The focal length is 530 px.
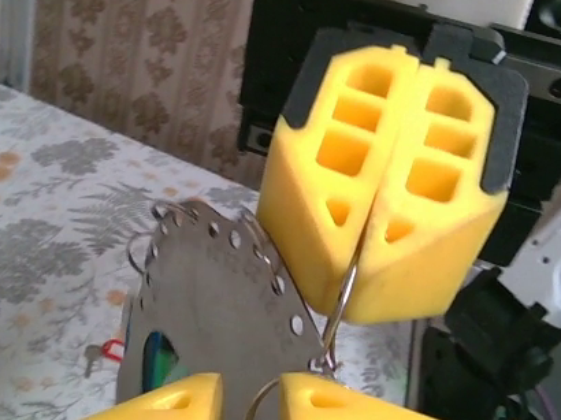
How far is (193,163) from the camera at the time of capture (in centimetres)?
87.2

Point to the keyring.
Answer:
[210,311]

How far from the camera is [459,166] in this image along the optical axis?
0.113 metres

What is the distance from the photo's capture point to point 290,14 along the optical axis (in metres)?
0.154

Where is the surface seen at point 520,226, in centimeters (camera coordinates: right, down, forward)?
(7.4, 0.5, 17.0)

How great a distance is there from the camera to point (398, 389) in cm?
54.3

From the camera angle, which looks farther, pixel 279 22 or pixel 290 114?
pixel 279 22

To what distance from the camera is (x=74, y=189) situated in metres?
0.651

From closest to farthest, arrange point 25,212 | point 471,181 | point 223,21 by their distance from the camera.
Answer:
point 471,181
point 25,212
point 223,21

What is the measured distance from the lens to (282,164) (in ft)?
0.368

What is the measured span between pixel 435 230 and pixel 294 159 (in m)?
0.031

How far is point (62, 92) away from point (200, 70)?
0.879ft

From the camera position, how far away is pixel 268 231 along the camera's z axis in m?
0.120

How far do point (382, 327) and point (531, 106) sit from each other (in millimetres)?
486

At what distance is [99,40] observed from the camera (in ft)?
2.698

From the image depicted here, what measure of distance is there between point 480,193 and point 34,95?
94.3 cm

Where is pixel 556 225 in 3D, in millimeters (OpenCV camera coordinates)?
(231, 12, 463)
